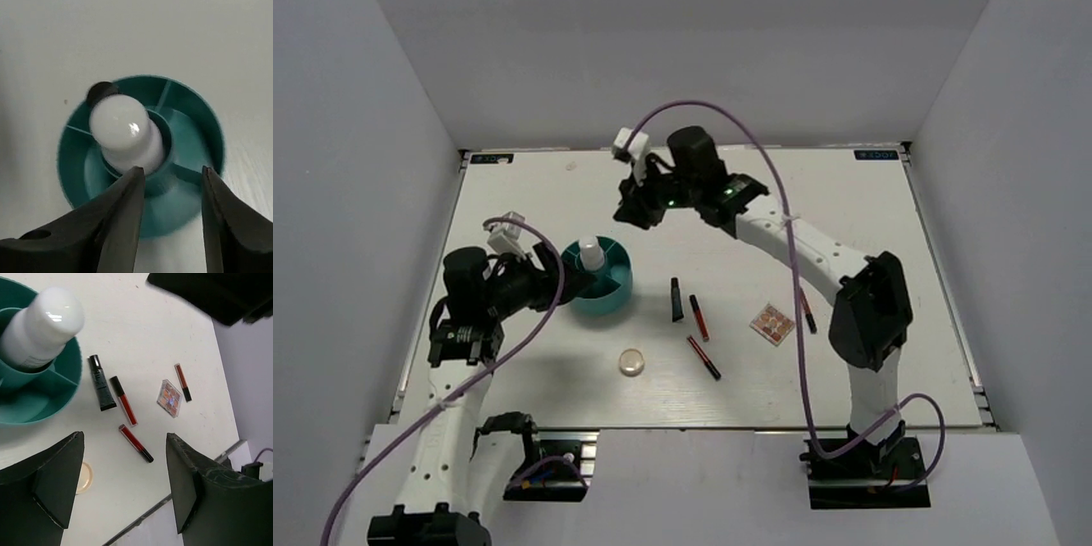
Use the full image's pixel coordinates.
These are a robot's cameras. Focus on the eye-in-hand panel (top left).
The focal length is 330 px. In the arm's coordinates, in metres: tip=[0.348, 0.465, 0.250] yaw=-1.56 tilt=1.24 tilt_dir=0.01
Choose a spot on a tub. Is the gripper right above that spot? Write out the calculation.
Tub: pixel (199, 129)
Spot straight below the gripper: (181, 222)
Gap right in the image: about 0.019 m
Gap up in the image: about 0.095 m
Image right, in the arm's axes = (cos(yaw), sin(yaw)) = (cos(-1.56), sin(-1.56)) = (0.011, -1.000)
Image up, in the arm's axes = (-sin(yaw), cos(yaw)) = (1.000, 0.011)
Move = gap right * image right + gap up * image up = 0.019 * (0.011, -1.000) + 0.095 * (1.000, 0.011) = (0.095, -0.018) m
Target = tip + move = (0.348, 0.465) + (0.095, -0.018) = (0.443, 0.447) m
Distance to move = sqrt(0.095^2 + (-0.018)^2) = 0.097 m
Lined up (within 0.02 m)? 0.097 >= 0.02, so no
